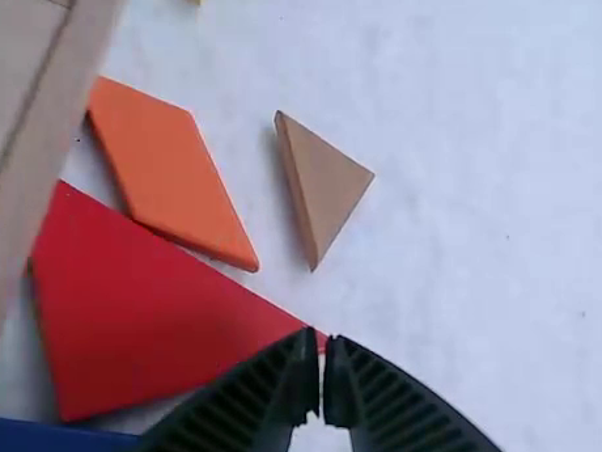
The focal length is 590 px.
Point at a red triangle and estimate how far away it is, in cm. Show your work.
Pixel: (145, 309)
Endpoints: (88, 418), (183, 251)
Apparent size = sqrt((183 - 88)**2 + (418 - 251)**2) = 192 px
True size ~ 4.3 cm
Distance from the camera = focal length * true size / apparent size = 590 * 4.3 / 192 = 13.2 cm
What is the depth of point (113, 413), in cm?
13.6
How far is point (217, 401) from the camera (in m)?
0.102
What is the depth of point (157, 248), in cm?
14.5
